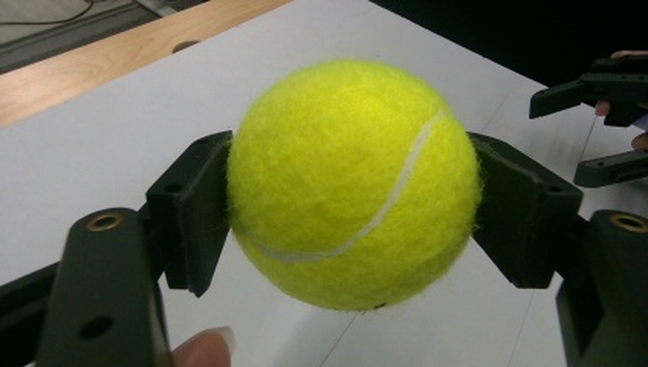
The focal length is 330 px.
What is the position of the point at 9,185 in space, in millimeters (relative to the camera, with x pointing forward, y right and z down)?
(231, -221, 1)

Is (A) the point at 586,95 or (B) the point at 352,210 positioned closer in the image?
(B) the point at 352,210

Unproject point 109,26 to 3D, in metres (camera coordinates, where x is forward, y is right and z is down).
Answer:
(1.522, -0.993, -0.726)

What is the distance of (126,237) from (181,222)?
0.01 meters

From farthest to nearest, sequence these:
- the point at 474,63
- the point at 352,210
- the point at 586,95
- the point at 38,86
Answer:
the point at 474,63 → the point at 38,86 → the point at 586,95 → the point at 352,210

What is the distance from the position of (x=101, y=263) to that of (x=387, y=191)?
0.194 ft

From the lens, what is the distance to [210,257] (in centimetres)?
8.7

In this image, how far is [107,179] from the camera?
244 millimetres

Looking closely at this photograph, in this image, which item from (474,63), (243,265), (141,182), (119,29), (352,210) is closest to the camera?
(352,210)

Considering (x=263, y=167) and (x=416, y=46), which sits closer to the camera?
(x=263, y=167)

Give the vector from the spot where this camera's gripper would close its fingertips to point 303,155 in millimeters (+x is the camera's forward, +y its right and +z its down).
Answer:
(-30, -9, -2)

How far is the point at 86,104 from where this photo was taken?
287 millimetres

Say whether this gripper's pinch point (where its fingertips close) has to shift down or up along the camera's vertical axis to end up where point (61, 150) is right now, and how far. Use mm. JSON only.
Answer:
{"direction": "up", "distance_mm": 21}

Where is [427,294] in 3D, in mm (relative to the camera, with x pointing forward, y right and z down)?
(227, 71, 76)

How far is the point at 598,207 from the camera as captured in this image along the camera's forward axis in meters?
0.30

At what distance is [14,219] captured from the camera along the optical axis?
0.711 ft

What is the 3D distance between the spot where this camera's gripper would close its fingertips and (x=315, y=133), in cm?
3.2

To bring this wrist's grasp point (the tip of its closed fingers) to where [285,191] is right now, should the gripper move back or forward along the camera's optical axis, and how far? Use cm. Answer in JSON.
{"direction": "back", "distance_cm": 2.8}

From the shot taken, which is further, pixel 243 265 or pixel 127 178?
pixel 127 178

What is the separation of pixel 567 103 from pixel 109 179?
1.239 ft

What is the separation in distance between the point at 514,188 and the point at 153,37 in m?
0.44

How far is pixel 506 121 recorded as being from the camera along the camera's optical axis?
1.180ft

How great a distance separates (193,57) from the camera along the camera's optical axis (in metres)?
0.35

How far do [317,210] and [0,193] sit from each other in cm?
26.7

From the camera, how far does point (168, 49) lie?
0.39 meters

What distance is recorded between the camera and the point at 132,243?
0.217 feet

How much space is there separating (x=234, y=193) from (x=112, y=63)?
0.36 m
